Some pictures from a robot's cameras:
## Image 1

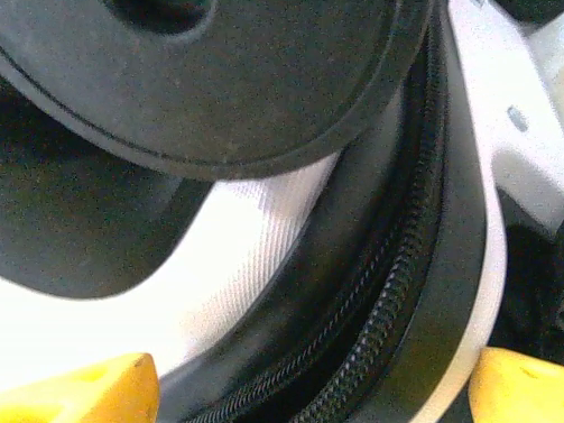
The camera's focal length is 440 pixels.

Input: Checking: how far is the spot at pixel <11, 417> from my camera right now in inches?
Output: 2.9
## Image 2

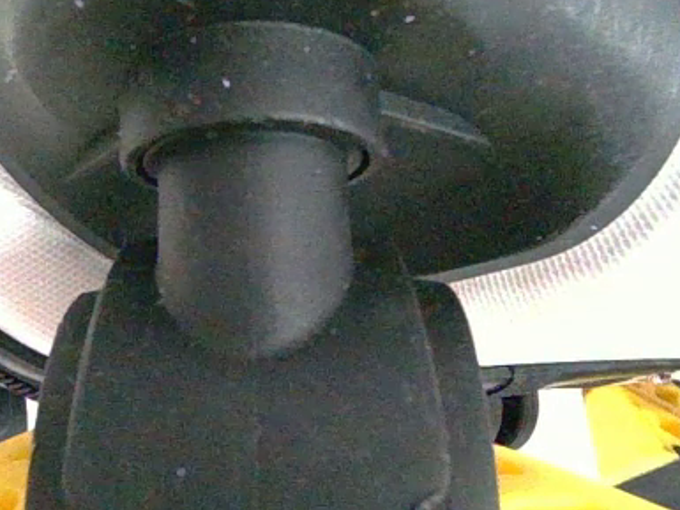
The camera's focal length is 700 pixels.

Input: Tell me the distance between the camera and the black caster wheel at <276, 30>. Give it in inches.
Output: 2.1
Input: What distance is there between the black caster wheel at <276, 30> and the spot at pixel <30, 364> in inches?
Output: 3.0
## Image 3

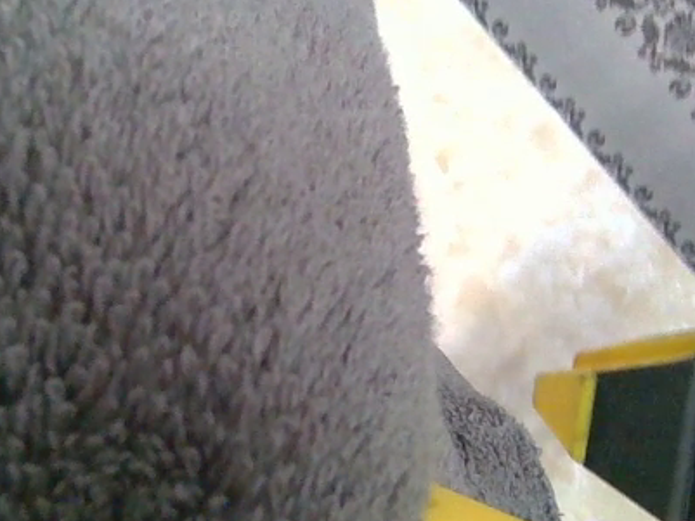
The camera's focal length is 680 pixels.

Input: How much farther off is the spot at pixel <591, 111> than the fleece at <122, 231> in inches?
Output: 19.6
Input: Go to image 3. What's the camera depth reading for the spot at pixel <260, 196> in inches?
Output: 2.5
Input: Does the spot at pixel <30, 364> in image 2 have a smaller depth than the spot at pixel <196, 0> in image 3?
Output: nope
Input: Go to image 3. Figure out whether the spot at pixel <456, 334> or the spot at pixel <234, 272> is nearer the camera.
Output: spot at pixel <234, 272>
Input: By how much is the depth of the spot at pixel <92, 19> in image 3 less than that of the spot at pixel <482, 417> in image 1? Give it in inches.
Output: 1.0
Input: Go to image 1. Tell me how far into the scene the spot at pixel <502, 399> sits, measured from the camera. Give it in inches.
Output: 3.0
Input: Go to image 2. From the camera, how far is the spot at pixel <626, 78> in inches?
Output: 2.6
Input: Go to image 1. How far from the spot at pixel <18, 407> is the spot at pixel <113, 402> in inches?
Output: 0.6
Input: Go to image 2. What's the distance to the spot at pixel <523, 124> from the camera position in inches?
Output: 2.7
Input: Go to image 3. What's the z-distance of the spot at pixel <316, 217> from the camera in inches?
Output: 2.7
